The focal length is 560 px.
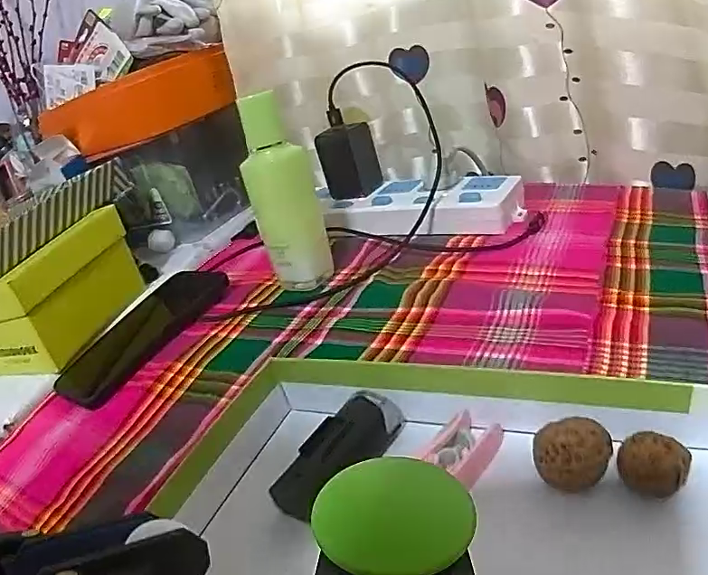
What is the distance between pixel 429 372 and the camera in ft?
0.790

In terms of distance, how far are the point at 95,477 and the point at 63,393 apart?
0.393ft

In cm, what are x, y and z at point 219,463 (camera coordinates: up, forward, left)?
(-8.0, 24.5, 6.4)

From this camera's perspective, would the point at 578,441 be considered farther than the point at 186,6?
No

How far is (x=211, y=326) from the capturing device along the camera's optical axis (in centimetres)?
41.5

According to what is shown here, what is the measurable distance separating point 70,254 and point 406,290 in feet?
0.995

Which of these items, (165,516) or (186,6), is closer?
(165,516)

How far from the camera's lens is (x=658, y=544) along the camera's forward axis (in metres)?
0.164

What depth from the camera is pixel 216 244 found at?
60.6 cm

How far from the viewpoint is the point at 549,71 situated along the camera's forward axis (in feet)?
1.594

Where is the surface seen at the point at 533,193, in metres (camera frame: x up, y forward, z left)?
(0.091, 0.494, -0.162)

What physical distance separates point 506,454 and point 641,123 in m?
0.386

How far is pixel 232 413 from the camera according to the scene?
25.5 cm

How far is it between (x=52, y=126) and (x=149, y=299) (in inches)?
13.74

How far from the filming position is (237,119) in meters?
0.635

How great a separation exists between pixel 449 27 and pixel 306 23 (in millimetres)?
166

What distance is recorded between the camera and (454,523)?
9.8 centimetres

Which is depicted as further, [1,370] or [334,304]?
[1,370]

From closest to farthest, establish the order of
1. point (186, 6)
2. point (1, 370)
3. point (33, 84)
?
point (1, 370) → point (186, 6) → point (33, 84)

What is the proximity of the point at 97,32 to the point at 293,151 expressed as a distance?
364mm

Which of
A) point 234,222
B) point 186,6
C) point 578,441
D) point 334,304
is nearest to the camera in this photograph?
point 578,441

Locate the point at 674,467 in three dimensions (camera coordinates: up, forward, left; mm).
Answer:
(-61, 171, -117)

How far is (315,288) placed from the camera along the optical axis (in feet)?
1.400
